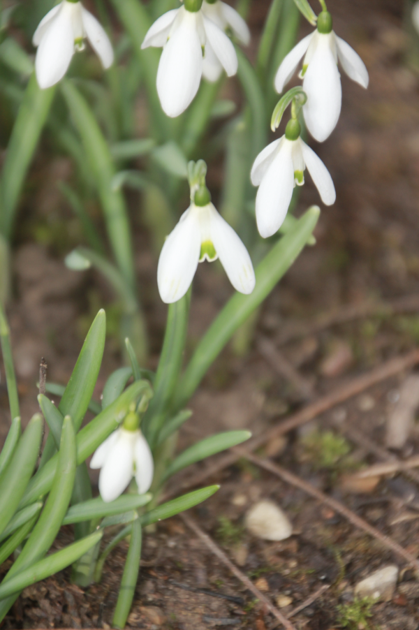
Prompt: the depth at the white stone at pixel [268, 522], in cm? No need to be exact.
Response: approx. 25 cm

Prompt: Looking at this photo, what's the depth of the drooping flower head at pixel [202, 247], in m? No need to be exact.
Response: approx. 0.20 m

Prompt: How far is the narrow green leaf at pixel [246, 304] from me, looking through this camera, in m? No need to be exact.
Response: approx. 0.24 m

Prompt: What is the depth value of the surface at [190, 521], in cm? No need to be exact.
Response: approx. 25 cm

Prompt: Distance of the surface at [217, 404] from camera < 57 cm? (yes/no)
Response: yes

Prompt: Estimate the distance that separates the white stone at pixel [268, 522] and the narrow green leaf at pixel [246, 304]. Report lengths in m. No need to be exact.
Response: approx. 0.06 m

